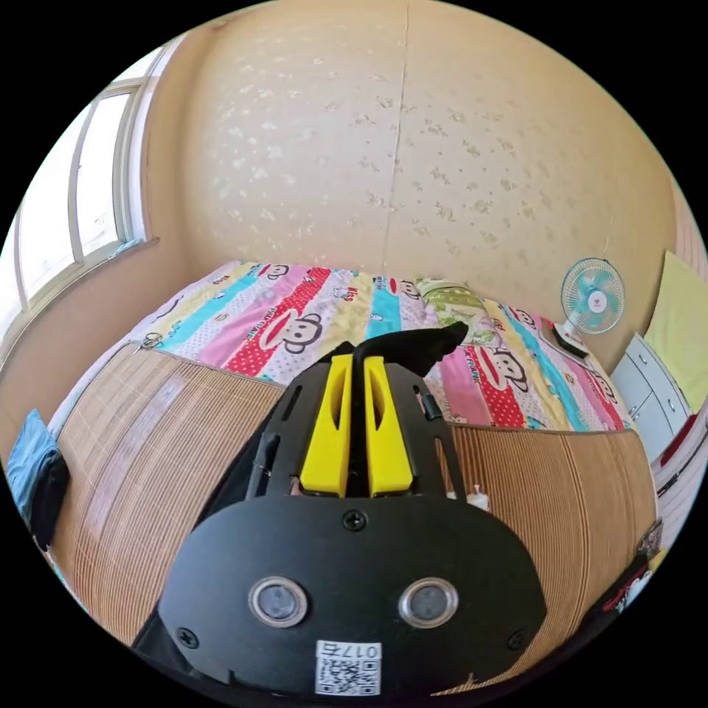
Along the optical axis, pixel column 391, row 261 is offset behind pixel column 305, row 310 by 27.7cm.
Seen from the camera, pixel column 440, row 397 lies at a depth of 49.4cm.
By my estimate, pixel column 189, row 502 is 25.3cm from the camera.
Pixel column 305, row 310 lies at a distance from pixel column 440, row 397 of about 54.7cm.
The scene depth at pixel column 420, row 285 is 94.8cm.
